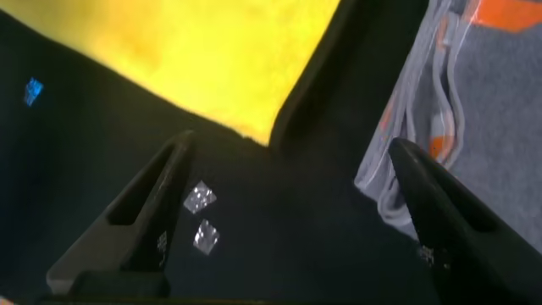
[request] Compute the depth of the surface at (89, 204) in camera coordinates. I need it in centimetres. Number only.
[reply] 26.7
[request] Give me the depth of the surface at (128, 131). I need it in centimetres. Number only.
[reply] 25.5
[request] What depth would a depth sensor at the camera report for the surface at (269, 246) (centimetres)? Number only.
[reply] 23.6
[request] What's the spatial distance between the surface at (232, 219) and the surface at (345, 155) (centimetres)? Number only.
[reply] 11.1
[request] Let me know the depth of the surface at (83, 113). I need it in centimetres. Number only.
[reply] 26.2
[request] How long would a straight line from the surface at (188, 292) to the surface at (89, 204) be (centimetres)? Number only.
[reply] 12.9
[request] For this image, determine the depth of the surface at (188, 292). I need it in centimetres. Number only.
[reply] 25.4
